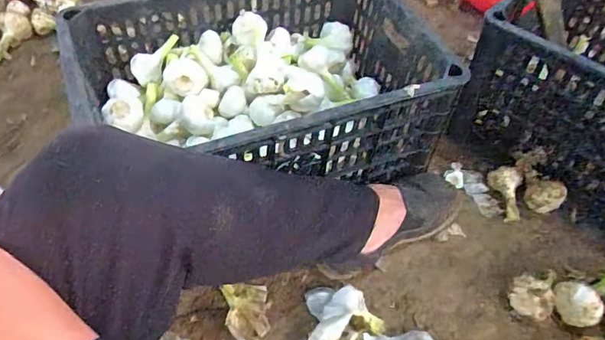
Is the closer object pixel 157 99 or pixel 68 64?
pixel 68 64

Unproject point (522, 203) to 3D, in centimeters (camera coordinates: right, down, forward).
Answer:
(31.3, 4.7, 65.3)

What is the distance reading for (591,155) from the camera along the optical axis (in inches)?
24.06

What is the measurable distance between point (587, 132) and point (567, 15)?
0.294m

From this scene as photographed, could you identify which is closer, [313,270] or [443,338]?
[443,338]

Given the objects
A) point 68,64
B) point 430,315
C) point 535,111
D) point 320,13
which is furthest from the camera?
point 320,13

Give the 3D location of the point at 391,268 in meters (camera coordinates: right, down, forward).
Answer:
(0.121, 0.134, 0.623)

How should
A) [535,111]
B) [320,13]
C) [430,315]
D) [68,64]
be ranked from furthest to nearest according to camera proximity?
[320,13] → [535,111] → [430,315] → [68,64]

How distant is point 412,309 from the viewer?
58.3cm

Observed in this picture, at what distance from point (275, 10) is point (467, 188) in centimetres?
40.1

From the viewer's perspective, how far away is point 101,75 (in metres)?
0.645

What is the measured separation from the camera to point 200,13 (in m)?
0.648

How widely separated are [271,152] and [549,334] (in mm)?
398

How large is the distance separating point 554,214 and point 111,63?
26.43 inches

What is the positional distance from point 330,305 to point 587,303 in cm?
29.5

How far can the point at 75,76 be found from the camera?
1.682 feet

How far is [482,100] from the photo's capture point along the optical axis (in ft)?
2.274

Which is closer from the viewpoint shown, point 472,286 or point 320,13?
point 472,286

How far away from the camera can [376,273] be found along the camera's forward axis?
61.6 centimetres

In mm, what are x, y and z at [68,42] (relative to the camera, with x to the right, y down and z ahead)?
(-285, -155, 549)

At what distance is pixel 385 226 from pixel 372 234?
0.022 m

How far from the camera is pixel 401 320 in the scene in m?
0.576

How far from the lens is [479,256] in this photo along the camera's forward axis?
630 millimetres
